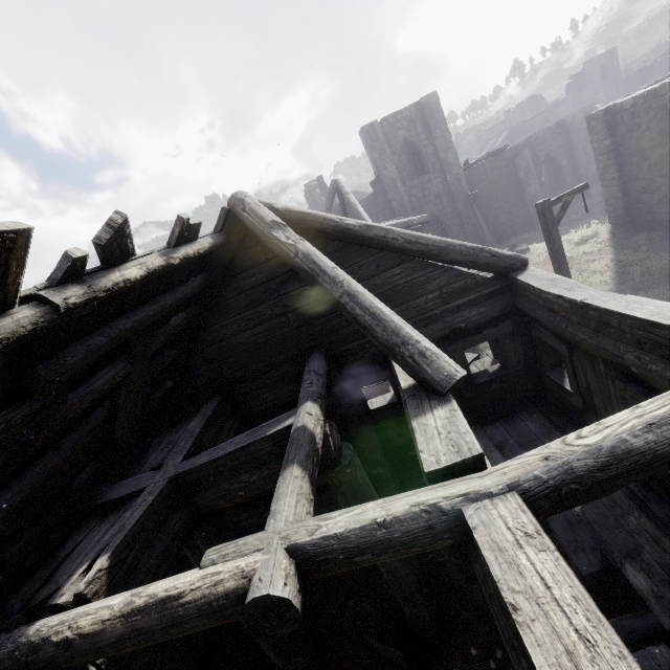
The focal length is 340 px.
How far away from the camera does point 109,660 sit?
321 cm

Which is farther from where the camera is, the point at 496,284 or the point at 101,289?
the point at 496,284

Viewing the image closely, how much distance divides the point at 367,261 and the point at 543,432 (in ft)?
15.8

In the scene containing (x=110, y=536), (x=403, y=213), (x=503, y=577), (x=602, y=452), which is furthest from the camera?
(x=403, y=213)

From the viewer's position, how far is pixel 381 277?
20.9 ft

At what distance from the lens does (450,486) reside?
8.25 feet

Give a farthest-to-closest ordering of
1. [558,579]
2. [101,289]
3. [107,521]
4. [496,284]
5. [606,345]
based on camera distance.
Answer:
[496,284] > [107,521] > [606,345] > [101,289] > [558,579]

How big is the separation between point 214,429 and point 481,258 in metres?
5.79

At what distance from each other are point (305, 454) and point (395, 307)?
369cm

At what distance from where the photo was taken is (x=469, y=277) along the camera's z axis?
6.29 m

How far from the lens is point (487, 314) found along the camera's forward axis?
21.5 ft

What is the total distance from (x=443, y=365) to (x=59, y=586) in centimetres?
486

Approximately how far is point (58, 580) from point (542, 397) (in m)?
8.68

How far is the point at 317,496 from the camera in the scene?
749 centimetres

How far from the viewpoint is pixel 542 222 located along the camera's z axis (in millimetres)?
9922

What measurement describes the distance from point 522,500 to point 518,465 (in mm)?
233

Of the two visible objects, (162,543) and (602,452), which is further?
(162,543)

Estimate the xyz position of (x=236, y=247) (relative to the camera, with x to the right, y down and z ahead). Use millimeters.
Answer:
(-1817, -1605, 6152)

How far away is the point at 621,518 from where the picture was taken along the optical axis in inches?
186

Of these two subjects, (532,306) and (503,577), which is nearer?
(503,577)

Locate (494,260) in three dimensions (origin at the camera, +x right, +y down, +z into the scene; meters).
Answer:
(2.89, -1.35, 6.06)

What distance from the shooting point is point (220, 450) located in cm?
469

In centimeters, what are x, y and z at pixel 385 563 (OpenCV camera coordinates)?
(79, 356, 522)
